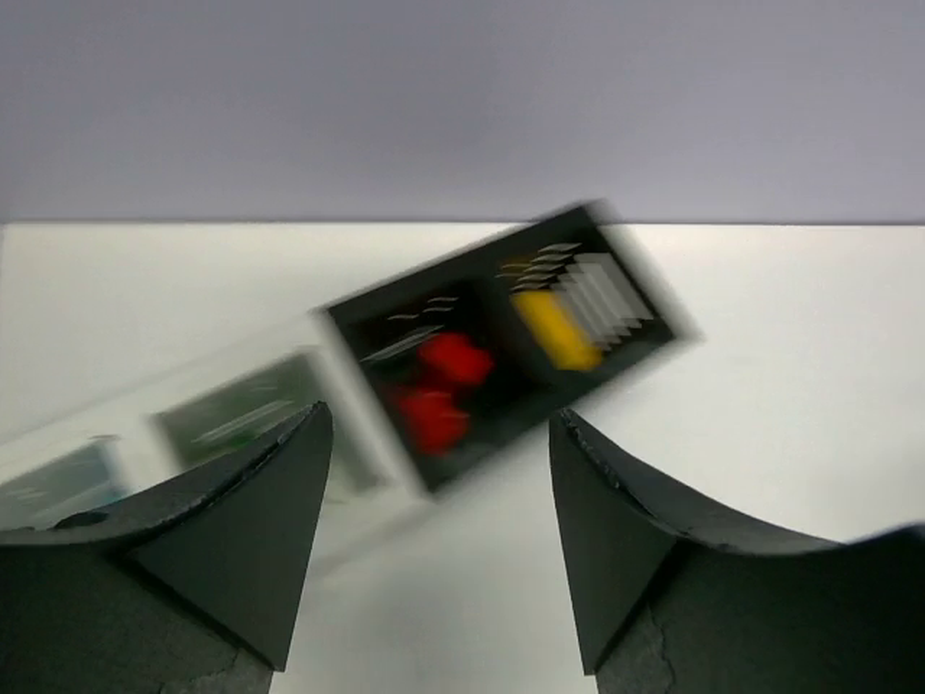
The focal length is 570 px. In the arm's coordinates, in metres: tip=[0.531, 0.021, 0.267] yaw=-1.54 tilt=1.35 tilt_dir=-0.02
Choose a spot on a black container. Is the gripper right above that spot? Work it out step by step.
Black container: pixel (505, 340)
Going straight down, the gripper lands at: (382, 503)
Gap right in the picture ≈ 0.061 m
Gap up in the picture ≈ 0.094 m
Picture right, in the arm's axes = (cos(yaw), sin(yaw)) = (cos(-1.54), sin(-1.54)) = (0.031, -1.000)
Picture up, in the arm's axes = (-sin(yaw), cos(yaw)) = (1.000, 0.031)
Move = gap right * picture right + gap up * picture up = 0.061 * (0.031, -1.000) + 0.094 * (1.000, 0.031) = (0.096, -0.058) m
Target = tip + move = (0.531, 0.021) + (0.096, -0.058) = (0.627, -0.037) m
Distance to move = sqrt(0.096^2 + (-0.058)^2) = 0.112 m
Lined up (within 0.02 m)? 0.112 >= 0.02, so no
